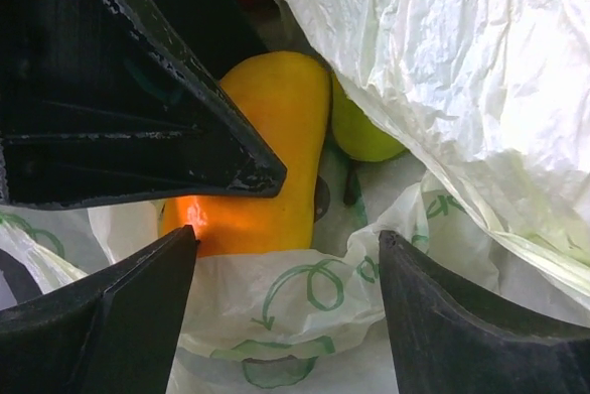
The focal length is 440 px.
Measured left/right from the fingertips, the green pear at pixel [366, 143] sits 0.03 metres to the right.
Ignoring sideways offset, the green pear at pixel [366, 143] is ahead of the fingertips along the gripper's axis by 0.04 metres.
